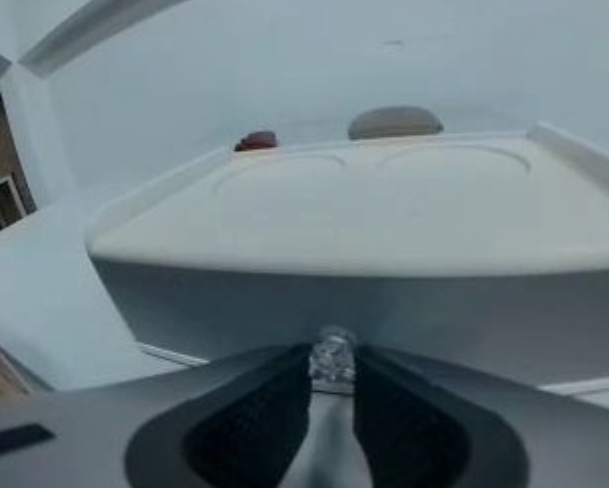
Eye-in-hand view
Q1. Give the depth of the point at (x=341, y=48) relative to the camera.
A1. 89.8 centimetres.

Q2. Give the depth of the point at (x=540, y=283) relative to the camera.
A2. 7.9 centimetres.

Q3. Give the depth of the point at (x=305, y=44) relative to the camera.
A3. 92.7 centimetres.

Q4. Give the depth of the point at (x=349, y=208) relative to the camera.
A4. 12.5 centimetres.

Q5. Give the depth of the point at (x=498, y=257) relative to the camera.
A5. 8.5 centimetres.

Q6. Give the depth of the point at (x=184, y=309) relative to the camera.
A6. 12.4 centimetres.

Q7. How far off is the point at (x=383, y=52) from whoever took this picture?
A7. 86.1 centimetres.

